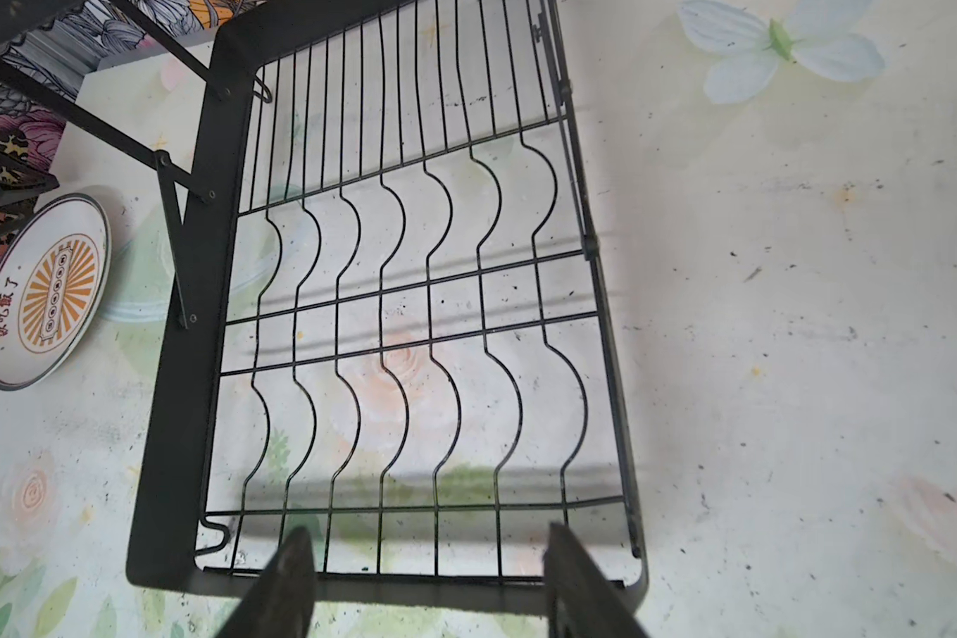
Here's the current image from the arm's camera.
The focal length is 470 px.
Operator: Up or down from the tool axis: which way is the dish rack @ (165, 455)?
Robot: Down
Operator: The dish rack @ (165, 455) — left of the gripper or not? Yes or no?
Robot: Yes
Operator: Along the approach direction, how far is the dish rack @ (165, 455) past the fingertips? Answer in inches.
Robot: About 6.5 in
